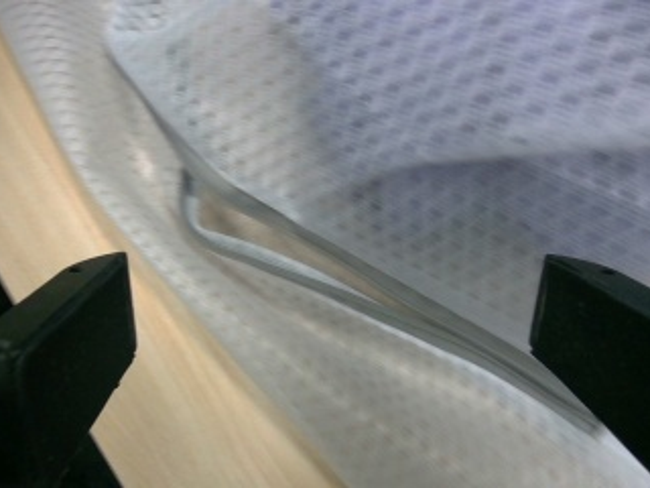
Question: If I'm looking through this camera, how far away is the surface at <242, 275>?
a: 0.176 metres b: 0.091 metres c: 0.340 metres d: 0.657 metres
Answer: a

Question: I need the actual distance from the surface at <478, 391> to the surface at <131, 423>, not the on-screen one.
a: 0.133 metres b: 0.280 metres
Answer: a

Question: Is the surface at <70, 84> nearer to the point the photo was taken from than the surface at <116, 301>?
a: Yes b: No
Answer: b

